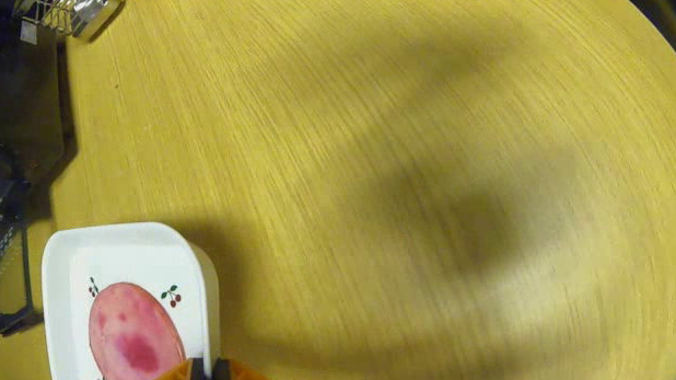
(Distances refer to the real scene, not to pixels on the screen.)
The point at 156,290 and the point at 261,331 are 0.066m apart.
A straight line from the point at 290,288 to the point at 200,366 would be 0.072m long.
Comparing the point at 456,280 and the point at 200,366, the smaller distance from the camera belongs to the point at 200,366.
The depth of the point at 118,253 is 0.178m.
